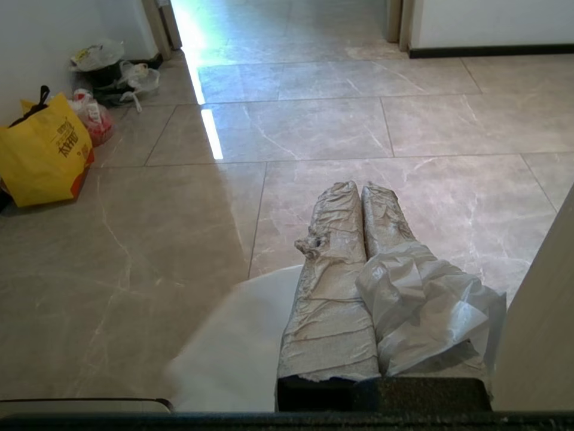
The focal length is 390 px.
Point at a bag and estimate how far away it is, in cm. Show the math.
Pixel: (40, 148)
Edges: (2, 178), (83, 125)
Apparent size = sqrt((83 - 2)^2 + (178 - 125)^2) = 97 px
Physical size ≈ 26.9 cm
Distance = focal length * physical size / apparent size = 390 * 26.9 / 97 = 108.2 cm
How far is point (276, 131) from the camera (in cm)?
139.4
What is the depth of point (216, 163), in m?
1.272
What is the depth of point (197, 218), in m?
1.084
